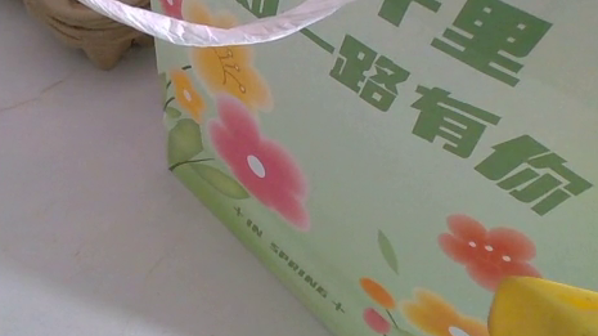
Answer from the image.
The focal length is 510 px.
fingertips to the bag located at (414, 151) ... 7.7cm.
